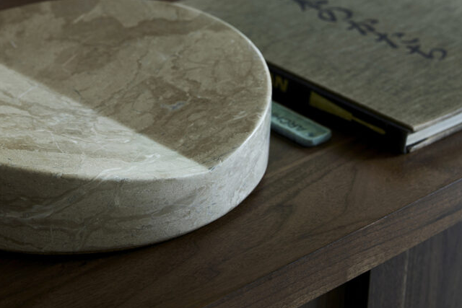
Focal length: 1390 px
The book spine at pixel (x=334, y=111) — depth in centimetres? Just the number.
97.0
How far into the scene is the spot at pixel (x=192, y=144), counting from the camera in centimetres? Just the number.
86.2
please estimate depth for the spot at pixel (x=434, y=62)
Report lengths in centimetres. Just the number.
100.9
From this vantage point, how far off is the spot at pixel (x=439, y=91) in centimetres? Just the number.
97.1
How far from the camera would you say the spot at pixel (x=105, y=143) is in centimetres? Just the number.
86.0
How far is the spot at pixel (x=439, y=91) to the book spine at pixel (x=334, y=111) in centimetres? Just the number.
7.4
